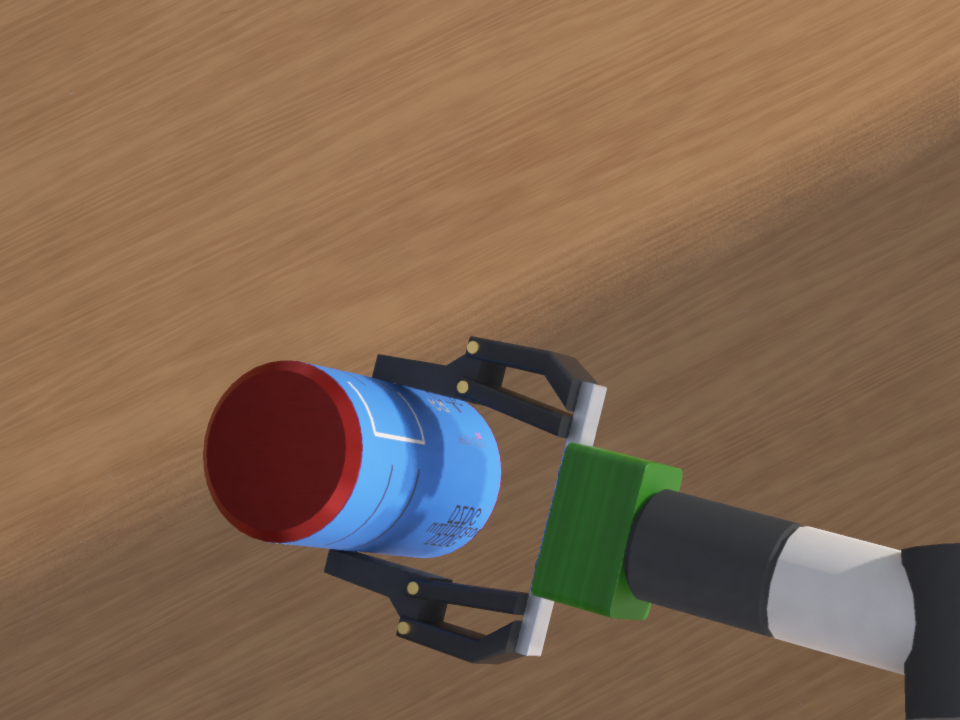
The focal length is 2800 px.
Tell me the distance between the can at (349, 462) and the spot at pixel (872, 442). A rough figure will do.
Roughly 114 cm.
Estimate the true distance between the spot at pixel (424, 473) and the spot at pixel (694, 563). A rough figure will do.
It's about 12 cm.
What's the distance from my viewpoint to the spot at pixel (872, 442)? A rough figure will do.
It's roughly 209 cm from the lens.
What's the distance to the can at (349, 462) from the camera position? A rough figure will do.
99 cm.
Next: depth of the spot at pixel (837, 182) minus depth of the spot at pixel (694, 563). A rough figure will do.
It's 114 cm deeper.
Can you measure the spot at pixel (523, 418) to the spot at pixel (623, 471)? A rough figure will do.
They're about 5 cm apart.
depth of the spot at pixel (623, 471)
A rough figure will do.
That's 99 cm.
